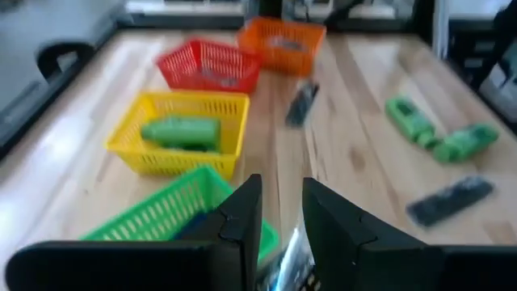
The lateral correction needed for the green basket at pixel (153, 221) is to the left.
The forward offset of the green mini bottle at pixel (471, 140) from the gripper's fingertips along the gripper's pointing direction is 284 millimeters.
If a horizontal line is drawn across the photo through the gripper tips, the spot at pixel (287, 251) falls below it.
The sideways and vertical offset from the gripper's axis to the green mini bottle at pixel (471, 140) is 314 millimeters to the right and 68 millimeters down.
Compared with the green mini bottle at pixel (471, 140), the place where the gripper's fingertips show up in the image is lower.
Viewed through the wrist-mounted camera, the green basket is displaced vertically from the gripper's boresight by 119 millimeters down.
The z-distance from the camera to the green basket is 289 millimeters.
